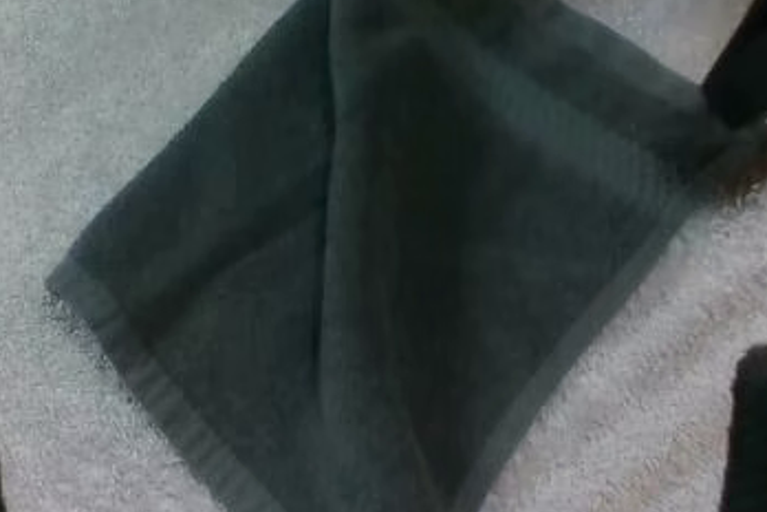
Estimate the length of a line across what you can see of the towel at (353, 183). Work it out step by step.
True size ≈ 17.1 cm
Edge pixels: (232, 77), (565, 369)
Apparent size = sqrt((565 - 232)^2 + (369 - 77)^2) = 443 px
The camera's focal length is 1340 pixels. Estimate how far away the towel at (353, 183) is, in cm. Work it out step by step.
Distance from the camera = focal length * true size / apparent size = 1340 * 17.1 / 443 = 51.7 cm
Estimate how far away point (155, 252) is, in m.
0.487
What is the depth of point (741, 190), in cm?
49.7
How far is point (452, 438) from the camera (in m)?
0.438
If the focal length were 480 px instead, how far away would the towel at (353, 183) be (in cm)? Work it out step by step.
Distance from the camera = focal length * true size / apparent size = 480 * 17.1 / 443 = 18.5 cm
